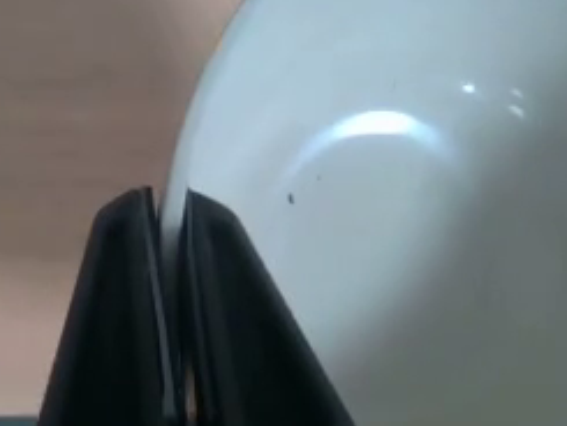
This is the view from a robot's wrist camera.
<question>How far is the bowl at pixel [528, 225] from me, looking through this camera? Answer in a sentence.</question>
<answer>The camera sees the bowl at pixel [528, 225] at a depth of 20.7 cm.</answer>
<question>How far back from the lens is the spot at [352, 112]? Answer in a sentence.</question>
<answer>The camera sees the spot at [352, 112] at a depth of 19.1 cm.</answer>
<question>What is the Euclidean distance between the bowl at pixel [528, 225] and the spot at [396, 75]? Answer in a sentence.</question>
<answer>The vector from the bowl at pixel [528, 225] to the spot at [396, 75] has a length of 5.3 cm.</answer>
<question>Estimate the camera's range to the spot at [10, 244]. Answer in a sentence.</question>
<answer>Seen from the camera, the spot at [10, 244] lies at a depth of 22.7 cm.</answer>
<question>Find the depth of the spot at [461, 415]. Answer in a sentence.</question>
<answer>The spot at [461, 415] appears at a camera distance of 19.8 cm.</answer>
